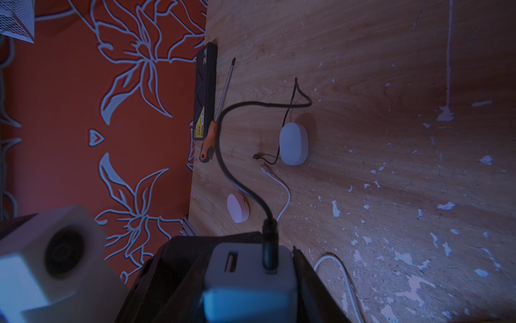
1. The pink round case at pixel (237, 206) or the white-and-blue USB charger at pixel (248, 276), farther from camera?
the pink round case
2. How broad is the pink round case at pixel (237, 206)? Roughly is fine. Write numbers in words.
forty-six millimetres
